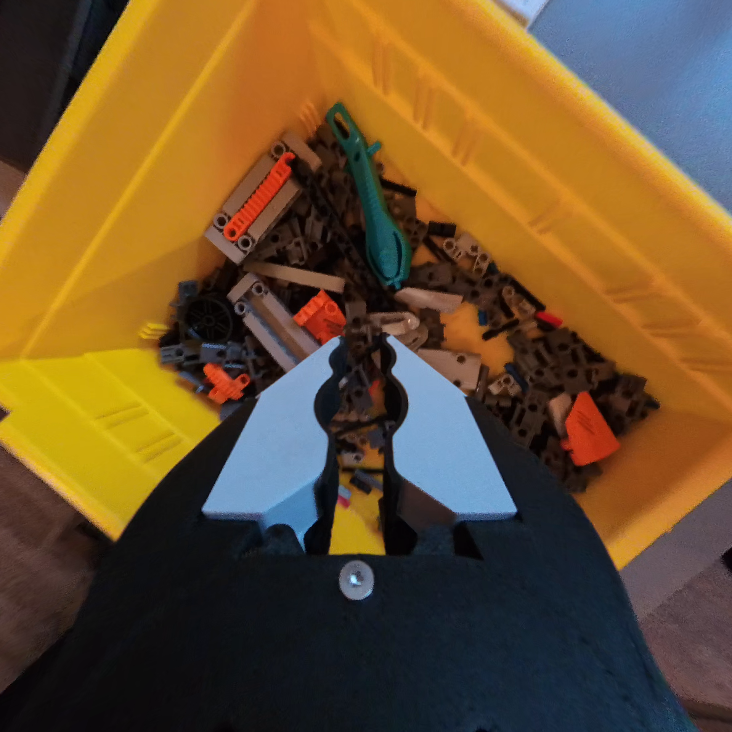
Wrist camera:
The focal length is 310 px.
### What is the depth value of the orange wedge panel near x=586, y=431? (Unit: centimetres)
17.8cm

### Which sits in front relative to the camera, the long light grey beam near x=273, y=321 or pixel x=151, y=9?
pixel x=151, y=9

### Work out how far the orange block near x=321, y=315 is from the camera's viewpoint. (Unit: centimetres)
18.1cm

